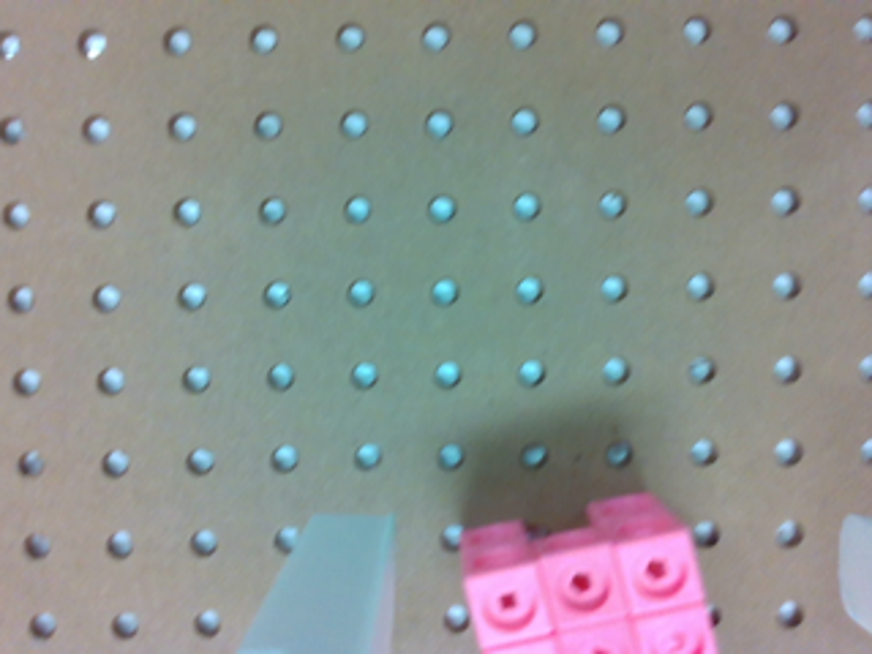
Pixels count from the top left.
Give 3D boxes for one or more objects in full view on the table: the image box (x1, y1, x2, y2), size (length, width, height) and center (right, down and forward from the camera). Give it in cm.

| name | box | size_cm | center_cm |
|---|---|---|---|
| pink plastic block | [586, 493, 676, 529] | [2.1, 0.4, 2.1] | [5.4, 5.2, 24.2] |

